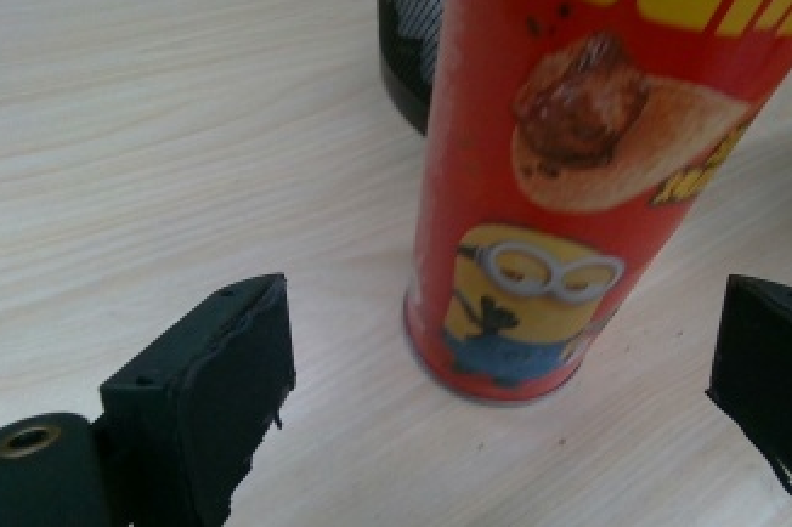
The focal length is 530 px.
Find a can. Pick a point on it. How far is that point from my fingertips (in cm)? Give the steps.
Where the fingertips would meet: pixel (504, 312), depth ≈ 11.4 cm
Can: pixel (608, 81), depth ≈ 8.2 cm
Ahead = object depth − fingertip depth = 8.2 − 11.4 = -3.2 cm
Right of the fingertips ≈ 1.4 cm
Down from the fingertips ≈ -3.8 cm
Distance = √(ahead² + right² + down²) = √((-3.2)² + 1.4² + (-3.8)²) = 5.2 cm
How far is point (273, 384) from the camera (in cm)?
8.3
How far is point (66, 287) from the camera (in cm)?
18.4
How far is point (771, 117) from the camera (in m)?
0.313
